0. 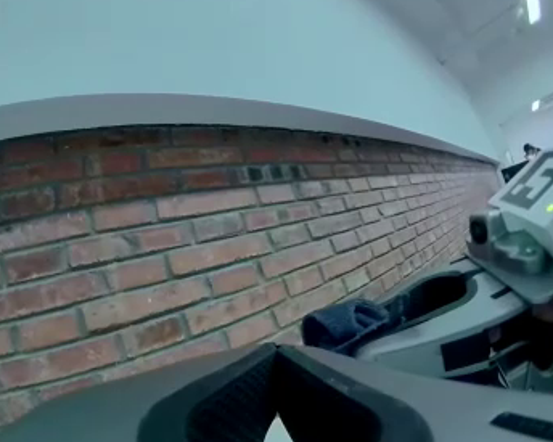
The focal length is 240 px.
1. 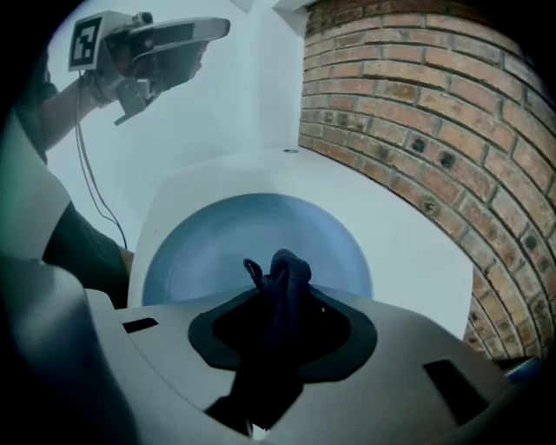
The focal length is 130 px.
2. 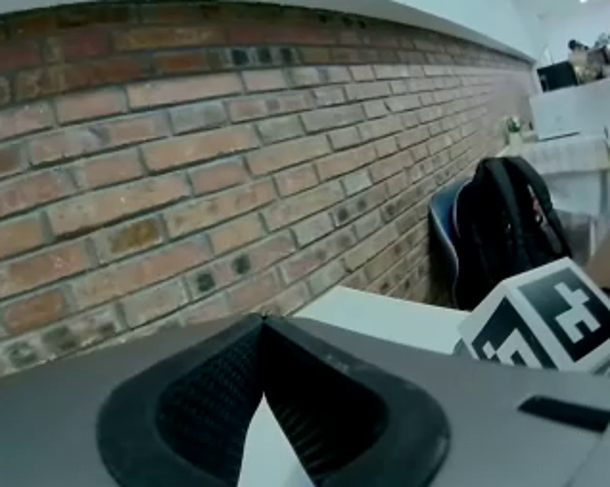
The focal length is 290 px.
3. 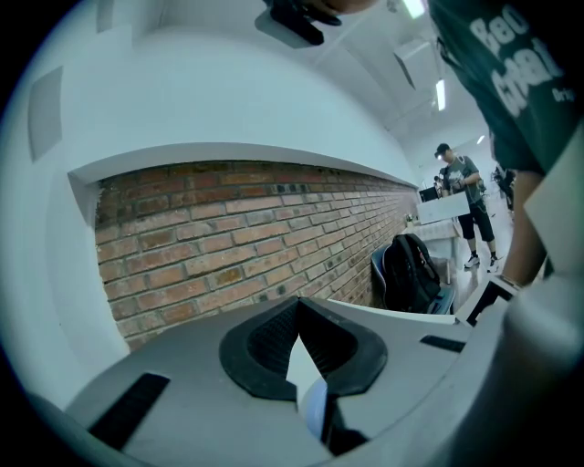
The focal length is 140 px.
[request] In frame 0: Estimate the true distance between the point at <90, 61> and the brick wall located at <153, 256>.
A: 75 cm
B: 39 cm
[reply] B
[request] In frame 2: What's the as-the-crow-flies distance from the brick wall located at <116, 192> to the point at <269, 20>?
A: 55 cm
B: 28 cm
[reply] A
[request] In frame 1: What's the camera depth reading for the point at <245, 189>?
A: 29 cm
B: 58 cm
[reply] A
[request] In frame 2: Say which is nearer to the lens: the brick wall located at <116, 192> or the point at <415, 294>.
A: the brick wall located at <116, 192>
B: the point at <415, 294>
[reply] A
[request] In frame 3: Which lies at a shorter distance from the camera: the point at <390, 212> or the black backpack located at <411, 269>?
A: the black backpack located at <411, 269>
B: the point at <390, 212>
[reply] A
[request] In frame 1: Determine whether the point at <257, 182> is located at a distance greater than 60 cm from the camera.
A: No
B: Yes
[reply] A
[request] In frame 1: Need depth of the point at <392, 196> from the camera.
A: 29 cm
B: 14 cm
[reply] A
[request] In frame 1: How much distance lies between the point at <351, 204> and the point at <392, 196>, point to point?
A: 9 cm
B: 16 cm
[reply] B
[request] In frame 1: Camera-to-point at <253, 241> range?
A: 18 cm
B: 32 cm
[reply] A
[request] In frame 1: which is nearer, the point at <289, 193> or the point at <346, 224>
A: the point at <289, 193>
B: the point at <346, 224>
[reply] B
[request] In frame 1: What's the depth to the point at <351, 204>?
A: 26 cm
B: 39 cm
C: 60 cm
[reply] A
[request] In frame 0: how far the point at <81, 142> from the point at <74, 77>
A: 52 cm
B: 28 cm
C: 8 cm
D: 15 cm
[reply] D
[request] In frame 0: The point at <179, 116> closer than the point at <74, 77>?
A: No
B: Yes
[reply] A
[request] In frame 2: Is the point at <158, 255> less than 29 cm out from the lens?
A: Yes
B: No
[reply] B
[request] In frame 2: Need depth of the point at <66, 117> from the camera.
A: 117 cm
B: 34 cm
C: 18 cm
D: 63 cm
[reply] B
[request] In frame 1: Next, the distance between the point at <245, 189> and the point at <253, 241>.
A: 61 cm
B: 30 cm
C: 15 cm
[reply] C
